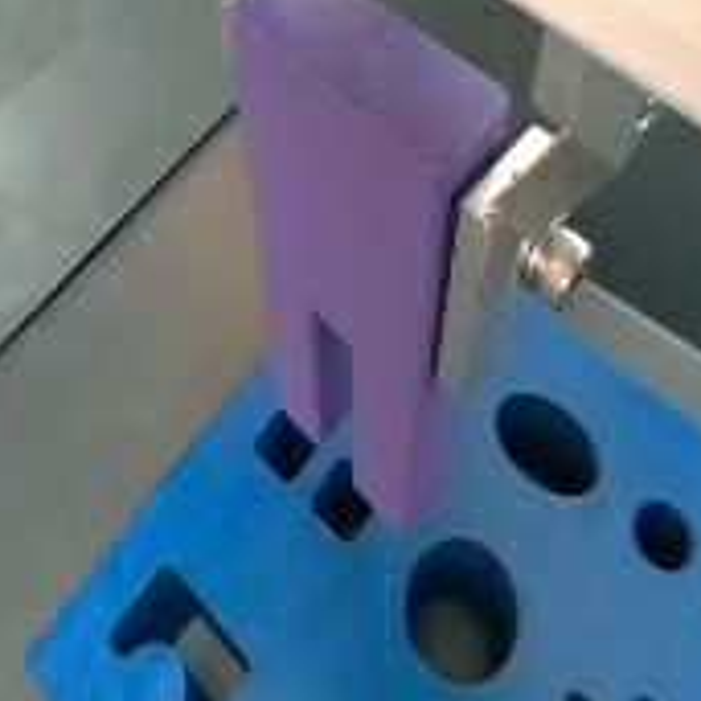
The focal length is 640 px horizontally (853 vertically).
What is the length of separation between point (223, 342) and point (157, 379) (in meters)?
0.039

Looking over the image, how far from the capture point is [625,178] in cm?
33.7

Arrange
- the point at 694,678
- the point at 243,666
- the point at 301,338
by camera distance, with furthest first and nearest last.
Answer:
the point at 243,666, the point at 694,678, the point at 301,338

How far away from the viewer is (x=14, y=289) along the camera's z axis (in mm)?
370

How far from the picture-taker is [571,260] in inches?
4.02

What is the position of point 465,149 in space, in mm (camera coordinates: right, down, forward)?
(18, -24, 103)

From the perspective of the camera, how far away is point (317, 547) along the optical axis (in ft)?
0.827

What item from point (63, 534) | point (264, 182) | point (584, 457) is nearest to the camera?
point (264, 182)

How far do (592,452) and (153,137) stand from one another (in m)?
0.306

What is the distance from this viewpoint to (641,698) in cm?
22.2

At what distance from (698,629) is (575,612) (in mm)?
43

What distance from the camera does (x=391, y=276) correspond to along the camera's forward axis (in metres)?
0.124

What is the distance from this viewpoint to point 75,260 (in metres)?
0.389

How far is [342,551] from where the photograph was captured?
251 millimetres

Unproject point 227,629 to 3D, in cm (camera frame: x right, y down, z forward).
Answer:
(-4.7, 8.0, 24.0)

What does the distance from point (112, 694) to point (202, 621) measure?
63 millimetres

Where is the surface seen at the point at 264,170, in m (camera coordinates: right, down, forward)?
(-0.018, -0.029, 0.138)

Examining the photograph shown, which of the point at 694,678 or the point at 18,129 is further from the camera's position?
the point at 18,129

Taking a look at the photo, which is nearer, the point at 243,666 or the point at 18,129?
the point at 243,666

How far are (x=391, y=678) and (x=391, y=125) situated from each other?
0.556ft

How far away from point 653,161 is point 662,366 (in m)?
0.080

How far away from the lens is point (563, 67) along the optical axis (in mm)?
97
